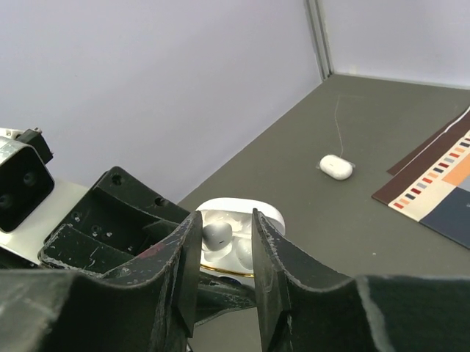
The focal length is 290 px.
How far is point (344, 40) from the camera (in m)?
0.757
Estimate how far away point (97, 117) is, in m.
0.567
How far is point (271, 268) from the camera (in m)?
0.084
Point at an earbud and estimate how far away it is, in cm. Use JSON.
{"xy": [244, 246], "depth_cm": 15.2}
